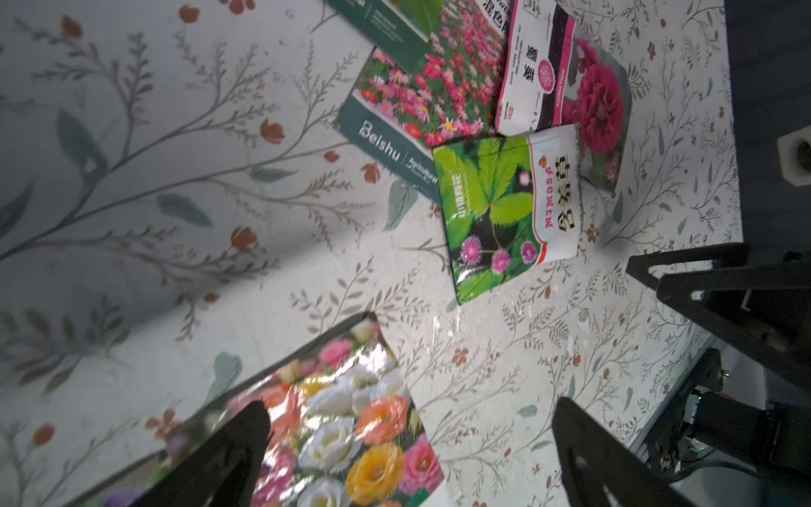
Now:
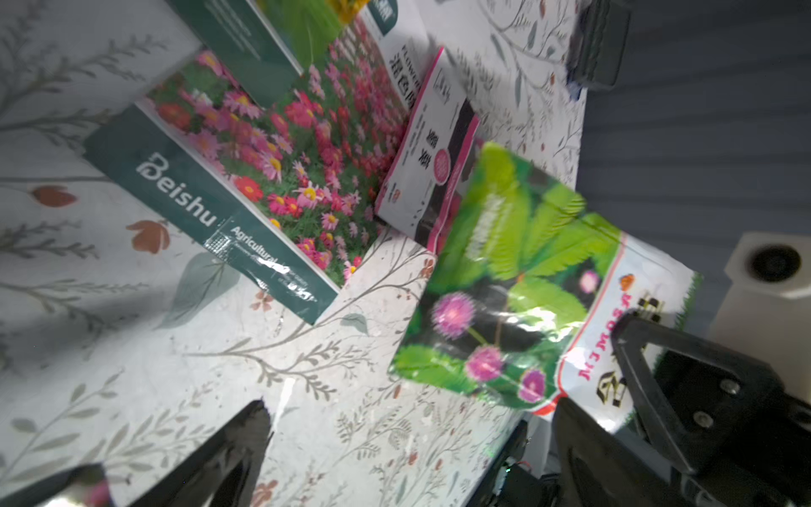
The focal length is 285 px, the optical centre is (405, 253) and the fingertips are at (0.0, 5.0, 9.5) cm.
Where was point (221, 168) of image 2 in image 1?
[396, 121]
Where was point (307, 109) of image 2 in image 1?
[435, 64]
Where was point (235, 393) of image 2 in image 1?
[430, 277]
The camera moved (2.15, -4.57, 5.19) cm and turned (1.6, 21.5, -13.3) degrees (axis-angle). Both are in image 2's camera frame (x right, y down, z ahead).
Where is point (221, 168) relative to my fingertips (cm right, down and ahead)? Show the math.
Match in image 1: (396, 121)
Lens distortion: small
Corrected for the turn = (396, 121) rotated by (-1.6, -21.5, 13.3) degrees = (317, 111)
Disparity in x = 317 − 221 = 96 px
Pixels from centre = 317 − 405 = -88 px
Depth = (focal length × move right − pixels from centre × move ahead) ÷ disparity = (285 × 2.15 − (-88) × 5.19) ÷ 96 = (612.75 − (-456.72)) ÷ 96 = 1069.47 ÷ 96 = 11.1 cm
Right of the camera ≈ -7.2 cm
Down from the camera ≈ -3.1 cm
Offset = (right, down, depth) − fingertips = (-7.2, -3.1, 11.1) − (0.0, 5.0, 9.5) = (-7.2, -8.1, 1.6) cm
If I closed now, would that point be between the fingertips? no
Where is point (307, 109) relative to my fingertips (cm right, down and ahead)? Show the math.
Match in image 1: (435, 64)
Lens distortion: small
Corrected for the turn = (435, 64) rotated by (-1.6, -21.5, 13.3) degrees = (370, 74)
Disparity in x = 370 − 307 = 63 px
Pixels from centre = 370 − 405 = -35 px
Depth = (focal length × move right − pixels from centre × move ahead) ÷ disparity = (285 × 2.15 − (-35) × 5.19) ÷ 63 = (612.75 − (-181.65)) ÷ 63 = 794.4 ÷ 63 = 12.6 cm
Right of the camera ≈ -4.3 cm
Down from the camera ≈ -6.0 cm
Offset = (right, down, depth) − fingertips = (-4.3, -6.0, 12.6) − (0.0, 5.0, 9.5) = (-4.3, -11.0, 3.1) cm
If I closed now, would that point be between the fingertips? no
